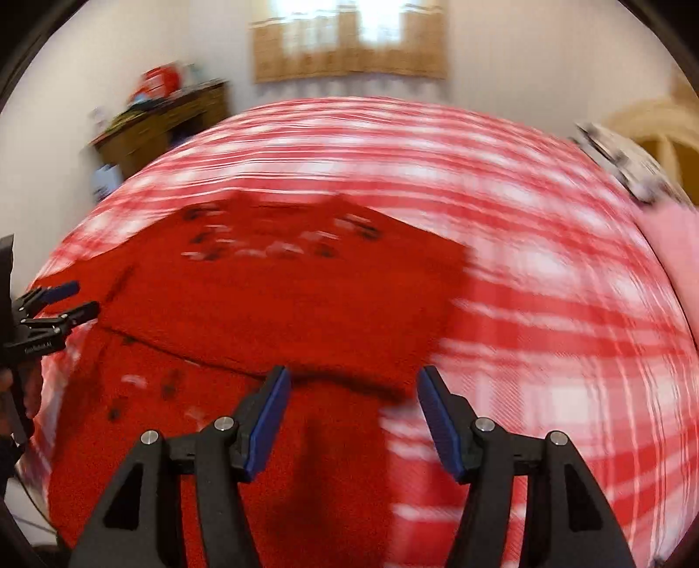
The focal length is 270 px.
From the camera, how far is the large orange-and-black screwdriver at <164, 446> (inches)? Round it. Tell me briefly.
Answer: I can't spot any large orange-and-black screwdriver.
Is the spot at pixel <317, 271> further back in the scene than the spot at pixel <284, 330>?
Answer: yes
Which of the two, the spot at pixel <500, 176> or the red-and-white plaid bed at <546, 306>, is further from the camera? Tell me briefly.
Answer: It's the spot at pixel <500, 176>.
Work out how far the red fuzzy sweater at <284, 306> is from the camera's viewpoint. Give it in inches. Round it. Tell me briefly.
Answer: Roughly 8 inches.
